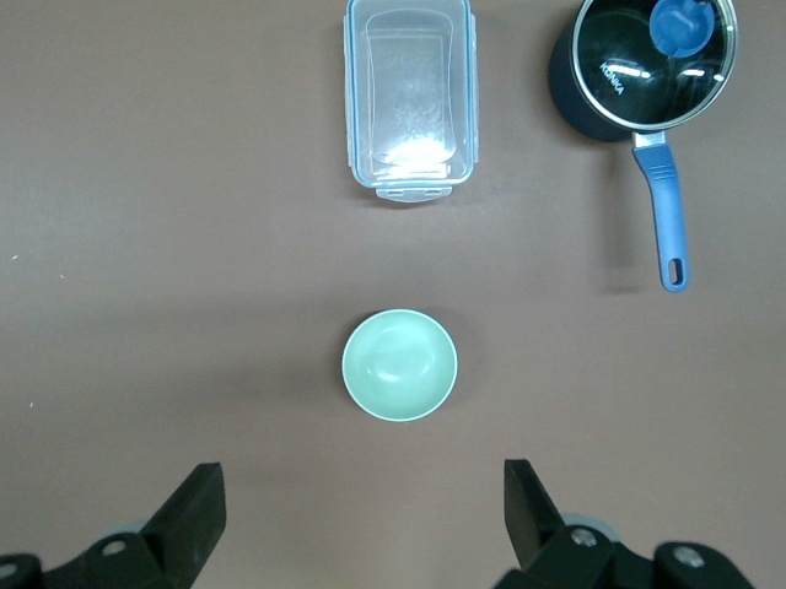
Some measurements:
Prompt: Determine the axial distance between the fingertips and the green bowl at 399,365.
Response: 17 inches

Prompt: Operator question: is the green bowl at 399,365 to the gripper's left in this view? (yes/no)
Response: no

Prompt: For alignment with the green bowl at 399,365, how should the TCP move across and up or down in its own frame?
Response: 1 inch right, 3 inches down

